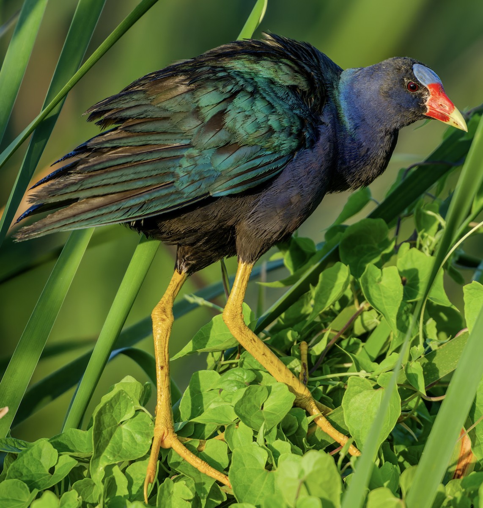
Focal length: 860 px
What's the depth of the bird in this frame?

The depth of the bird is 18.4 in.

